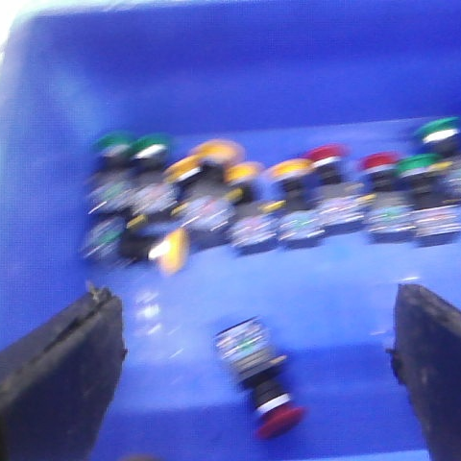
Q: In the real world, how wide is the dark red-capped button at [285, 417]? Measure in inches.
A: about 0.7 inches
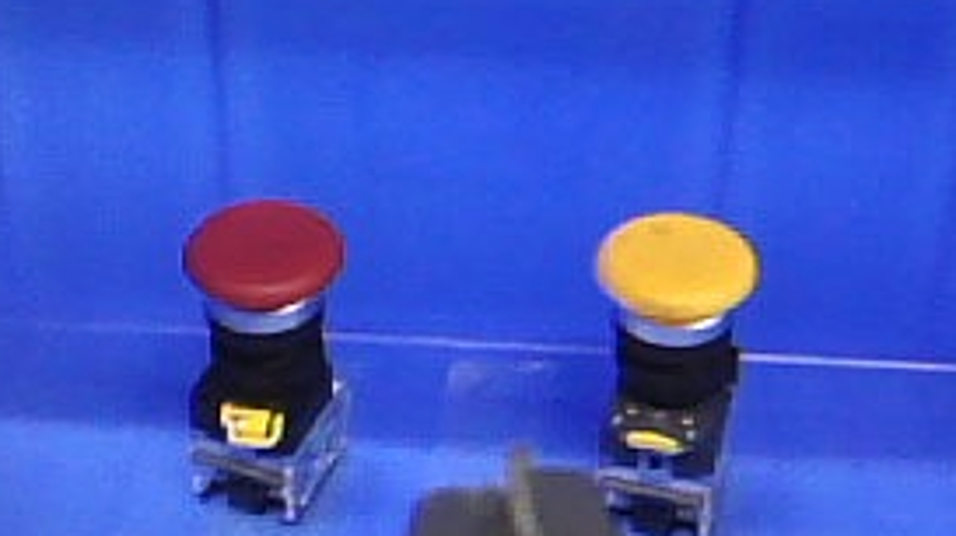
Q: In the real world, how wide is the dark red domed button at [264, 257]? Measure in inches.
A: about 1.5 inches
